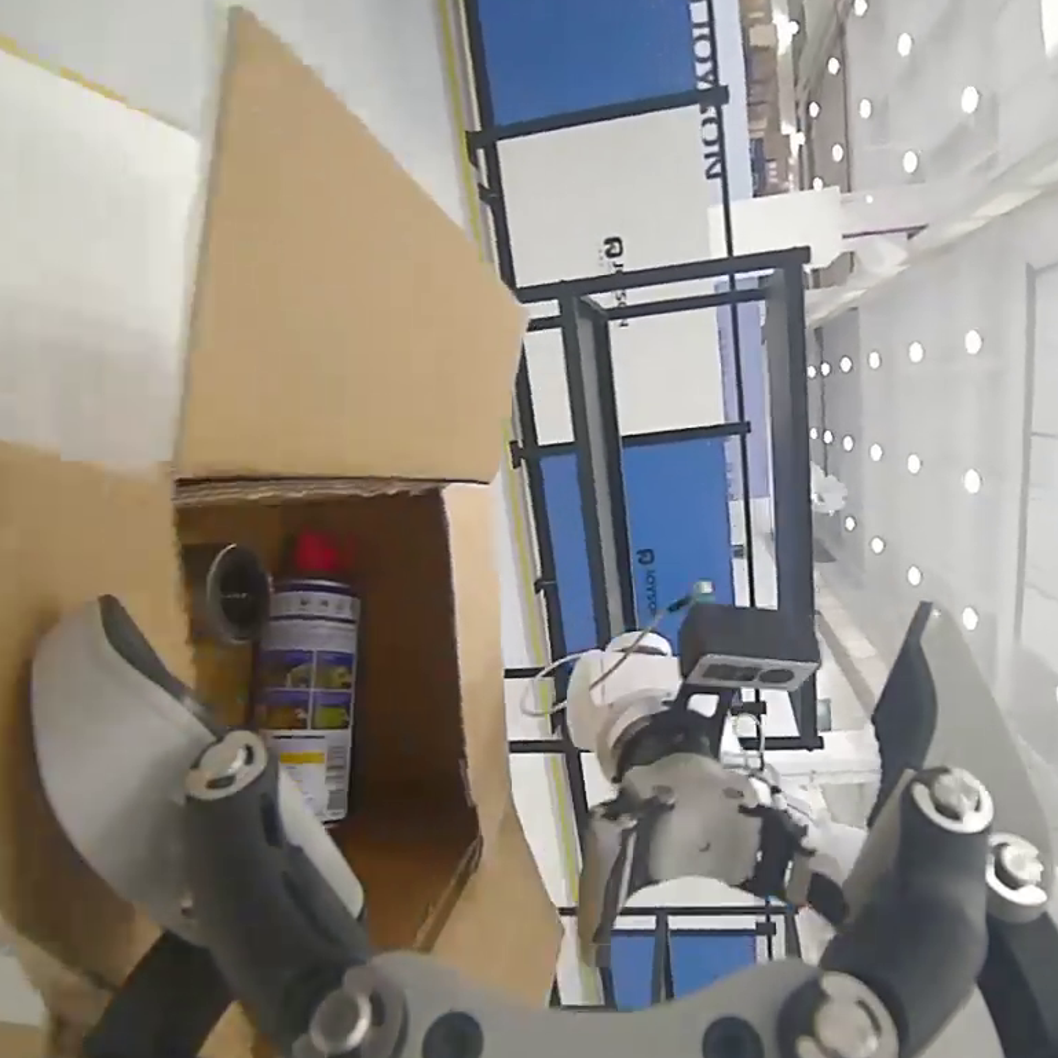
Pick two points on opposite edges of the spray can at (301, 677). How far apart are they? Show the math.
True size ≈ 6.0 cm
Endpoints: (258, 674), (355, 681)
Apparent size = √((355 − 258)² + (681 − 674)²) = 97 px
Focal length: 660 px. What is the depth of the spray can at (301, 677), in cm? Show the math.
Depth = focal length × true size / apparent size = 660 × 6.0 / 97 = 40.8 cm
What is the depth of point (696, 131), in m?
2.699
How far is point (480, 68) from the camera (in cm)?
272.9
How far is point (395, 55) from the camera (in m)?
2.162
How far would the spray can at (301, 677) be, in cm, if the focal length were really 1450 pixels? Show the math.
Depth = focal length × true size / apparent size = 1450 × 6.0 / 97 = 89.7 cm
